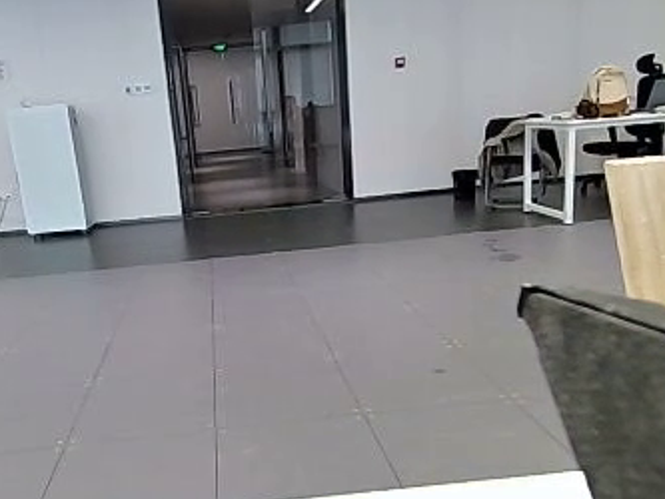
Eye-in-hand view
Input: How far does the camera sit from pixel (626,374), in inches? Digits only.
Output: 2.9
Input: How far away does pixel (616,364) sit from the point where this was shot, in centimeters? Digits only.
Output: 7.6
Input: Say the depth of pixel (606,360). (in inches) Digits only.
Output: 3.1
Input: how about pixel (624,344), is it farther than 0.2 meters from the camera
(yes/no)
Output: No.
